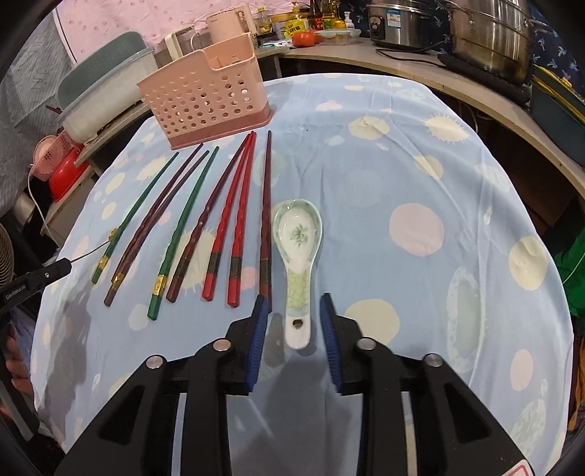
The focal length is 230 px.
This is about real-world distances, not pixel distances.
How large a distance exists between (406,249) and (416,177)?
0.081 meters

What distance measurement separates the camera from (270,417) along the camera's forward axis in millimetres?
108

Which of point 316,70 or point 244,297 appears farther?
point 316,70

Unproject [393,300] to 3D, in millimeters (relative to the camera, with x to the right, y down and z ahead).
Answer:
(65, 35, 136)

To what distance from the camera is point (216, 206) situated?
0.722 ft

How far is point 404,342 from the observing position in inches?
4.70

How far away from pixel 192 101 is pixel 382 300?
0.344 meters

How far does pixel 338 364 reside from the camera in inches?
2.85

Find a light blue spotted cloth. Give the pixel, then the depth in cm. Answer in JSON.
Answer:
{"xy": [413, 227], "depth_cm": 16.1}

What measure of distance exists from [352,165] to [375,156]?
2.8 centimetres

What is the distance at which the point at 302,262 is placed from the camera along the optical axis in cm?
15.9

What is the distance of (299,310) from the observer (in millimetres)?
141

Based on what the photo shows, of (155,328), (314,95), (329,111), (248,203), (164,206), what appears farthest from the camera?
(314,95)

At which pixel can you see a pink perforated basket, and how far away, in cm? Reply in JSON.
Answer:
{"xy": [205, 98], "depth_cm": 25.7}

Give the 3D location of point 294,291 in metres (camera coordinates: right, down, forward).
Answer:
(0.000, 0.030, 0.149)

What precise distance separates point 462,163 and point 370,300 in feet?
0.602

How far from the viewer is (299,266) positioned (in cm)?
15.7

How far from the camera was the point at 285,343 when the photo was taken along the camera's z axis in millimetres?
135

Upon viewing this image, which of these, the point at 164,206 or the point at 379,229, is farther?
the point at 164,206
